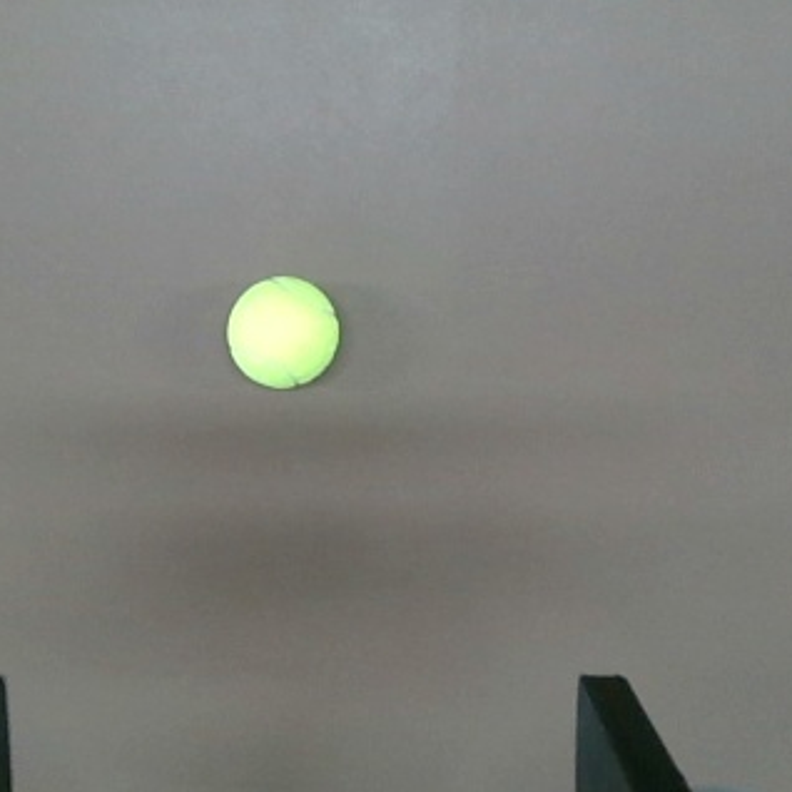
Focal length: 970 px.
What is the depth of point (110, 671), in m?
0.639
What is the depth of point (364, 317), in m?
0.606
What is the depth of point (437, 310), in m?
0.605
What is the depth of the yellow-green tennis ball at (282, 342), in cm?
57.3
